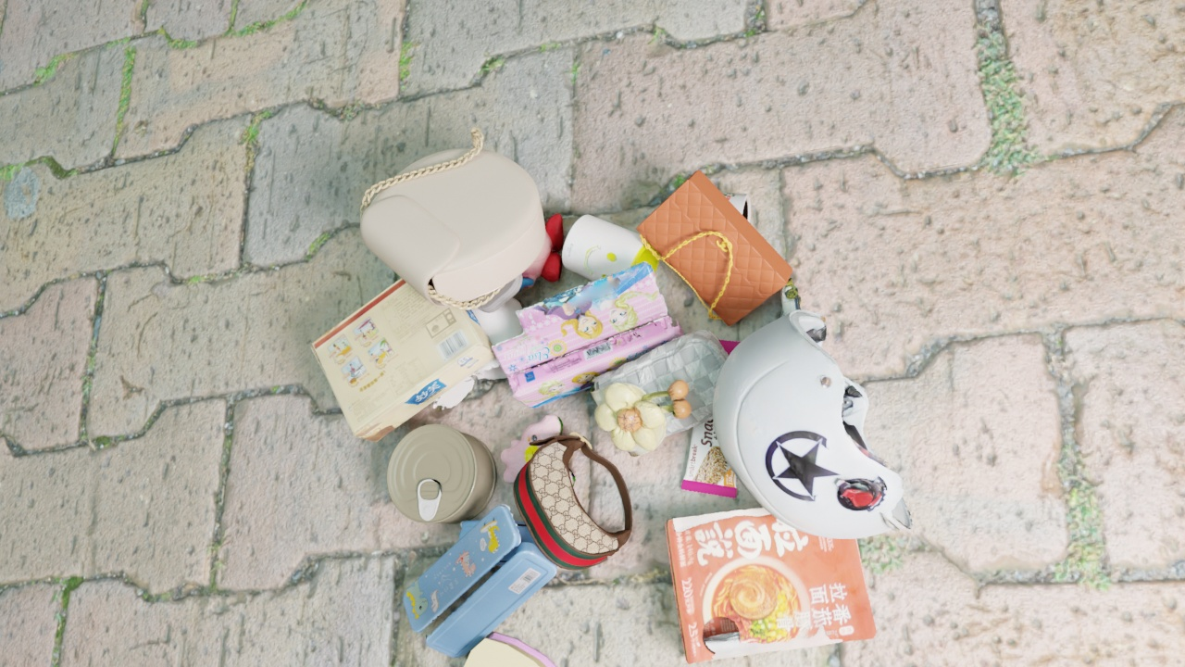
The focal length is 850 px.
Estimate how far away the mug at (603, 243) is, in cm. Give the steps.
Edges: (565, 233), (656, 268)
True size ≈ 12.9 cm
Size in pixels = sqrt((656 - 565)^2 + (268 - 233)^2) = 97 px
Depth = focal length * true size / size in pixels = 850 * 12.9 / 97 = 113.0 cm
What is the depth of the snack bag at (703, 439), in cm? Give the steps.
Edges: (719, 339), (718, 496)
True size ≈ 19.7 cm
Size in pixels = sqrt((719 - 718)^2 + (496 - 339)^2) = 157 px
Depth = focal length * true size / size in pixels = 850 * 19.7 / 157 = 106.7 cm
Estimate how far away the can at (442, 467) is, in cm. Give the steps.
Edges: (386, 474), (497, 474)
True size ≈ 14.7 cm
Size in pixels = 497 - 386 = 111 px
Depth = focal length * true size / size in pixels = 850 * 14.7 / 111 = 112.6 cm
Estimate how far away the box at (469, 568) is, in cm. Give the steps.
Edges: (416, 631), (528, 531)
True size ≈ 18.6 cm
Size in pixels = sqrt((528 - 416)^2 + (631 - 531)^2) = 150 px
Depth = focal length * true size / size in pixels = 850 * 18.6 / 150 = 105.4 cm
